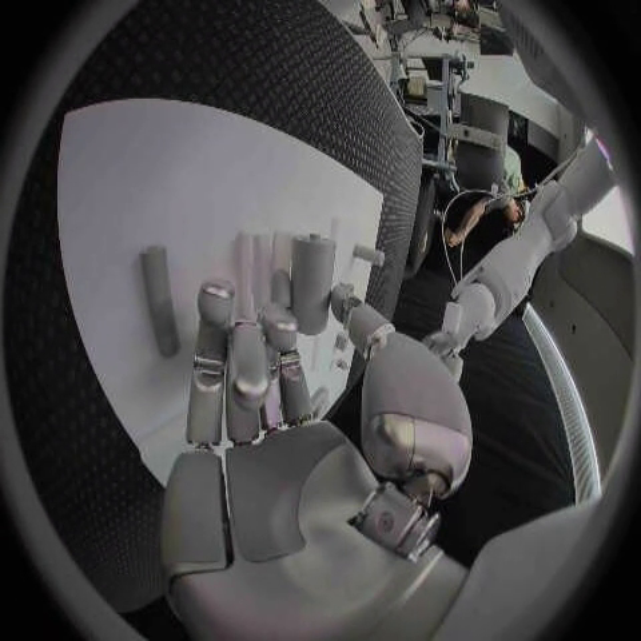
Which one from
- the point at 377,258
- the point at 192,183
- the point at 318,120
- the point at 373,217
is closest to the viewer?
the point at 192,183

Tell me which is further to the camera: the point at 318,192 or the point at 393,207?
the point at 393,207

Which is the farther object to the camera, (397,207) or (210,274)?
(397,207)

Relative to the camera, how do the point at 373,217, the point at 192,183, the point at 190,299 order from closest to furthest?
the point at 192,183
the point at 190,299
the point at 373,217

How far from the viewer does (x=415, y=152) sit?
0.39m

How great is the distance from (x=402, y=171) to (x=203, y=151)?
42.7 cm

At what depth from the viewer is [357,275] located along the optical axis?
28.8 cm

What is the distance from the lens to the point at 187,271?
0.308 feet

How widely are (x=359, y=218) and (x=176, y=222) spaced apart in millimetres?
228

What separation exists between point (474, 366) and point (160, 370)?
162.1 cm

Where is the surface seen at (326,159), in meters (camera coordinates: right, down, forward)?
(0.010, -0.129, 0.155)

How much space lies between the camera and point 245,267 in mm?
128

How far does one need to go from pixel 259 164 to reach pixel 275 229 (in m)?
0.04

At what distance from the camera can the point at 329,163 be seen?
0.16m

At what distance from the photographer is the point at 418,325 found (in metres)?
1.30

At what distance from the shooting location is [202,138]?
0.07 m

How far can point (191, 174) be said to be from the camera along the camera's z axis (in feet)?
0.25

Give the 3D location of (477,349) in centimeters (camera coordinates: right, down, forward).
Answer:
(135.7, 21.1, 114.7)

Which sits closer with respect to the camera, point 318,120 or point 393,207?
point 318,120

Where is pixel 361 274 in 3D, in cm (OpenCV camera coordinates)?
(7.8, -6.1, 30.2)

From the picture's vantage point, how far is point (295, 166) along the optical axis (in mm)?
131

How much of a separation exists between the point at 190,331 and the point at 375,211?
301 millimetres

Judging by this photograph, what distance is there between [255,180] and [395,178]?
342 mm
